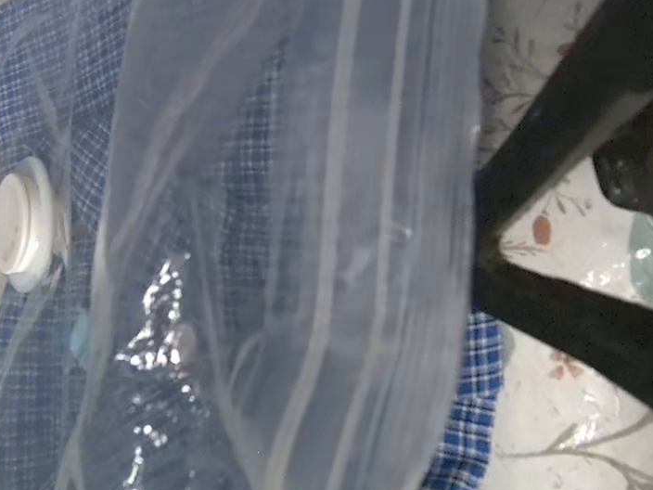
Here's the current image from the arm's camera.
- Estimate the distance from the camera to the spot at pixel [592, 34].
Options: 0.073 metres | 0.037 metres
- 0.073 metres
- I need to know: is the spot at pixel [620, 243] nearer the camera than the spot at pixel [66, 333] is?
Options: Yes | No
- Yes
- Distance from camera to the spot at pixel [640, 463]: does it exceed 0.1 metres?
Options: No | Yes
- Yes
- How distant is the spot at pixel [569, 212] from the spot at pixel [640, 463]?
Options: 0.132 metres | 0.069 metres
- 0.069 metres
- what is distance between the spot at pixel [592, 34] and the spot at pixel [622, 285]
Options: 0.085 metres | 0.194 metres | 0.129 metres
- 0.129 metres
